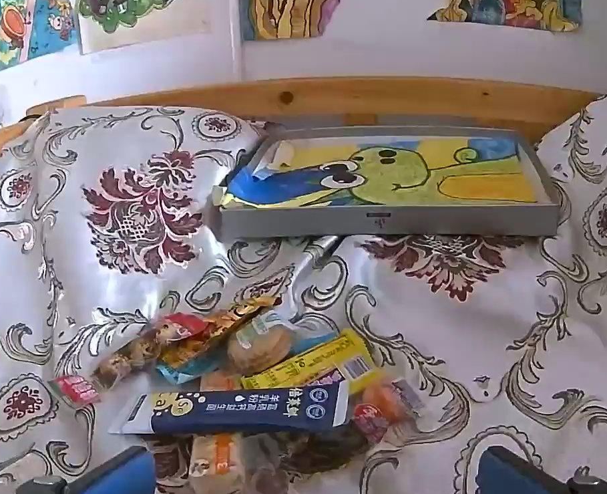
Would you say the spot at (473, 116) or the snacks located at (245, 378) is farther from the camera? the spot at (473, 116)
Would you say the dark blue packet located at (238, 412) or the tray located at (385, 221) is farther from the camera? the tray
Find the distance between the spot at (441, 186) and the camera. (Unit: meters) 0.583 m
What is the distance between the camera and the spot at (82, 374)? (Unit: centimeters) 40.1 cm
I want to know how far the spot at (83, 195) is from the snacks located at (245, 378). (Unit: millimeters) 328 mm
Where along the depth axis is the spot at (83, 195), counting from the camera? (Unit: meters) 0.545 m
